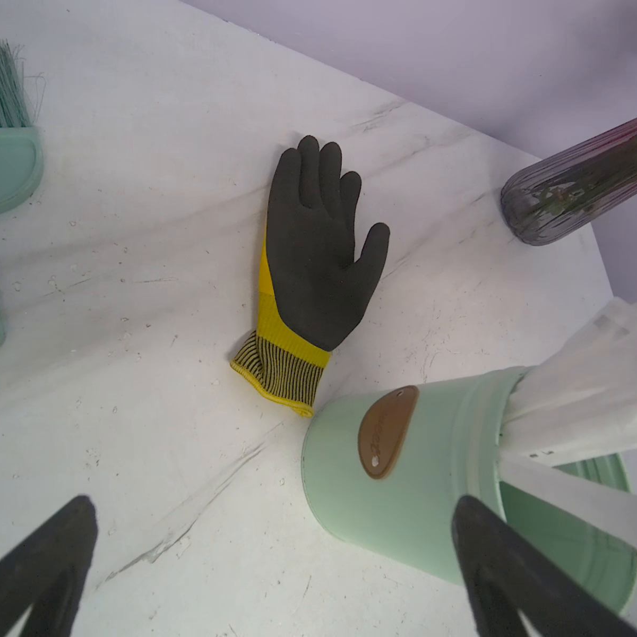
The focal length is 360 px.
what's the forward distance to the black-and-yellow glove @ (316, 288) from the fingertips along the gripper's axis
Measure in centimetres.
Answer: 21.5
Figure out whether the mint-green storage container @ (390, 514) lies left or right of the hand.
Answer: right
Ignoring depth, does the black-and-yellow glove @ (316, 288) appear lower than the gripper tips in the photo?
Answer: no
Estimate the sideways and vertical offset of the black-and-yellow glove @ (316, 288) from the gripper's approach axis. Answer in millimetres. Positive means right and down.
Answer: +32, +30
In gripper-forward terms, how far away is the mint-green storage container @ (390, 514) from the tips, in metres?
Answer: 0.064
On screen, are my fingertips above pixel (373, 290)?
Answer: no
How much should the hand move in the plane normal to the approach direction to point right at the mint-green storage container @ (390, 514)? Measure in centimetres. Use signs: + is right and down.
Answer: +6.0, +8.8
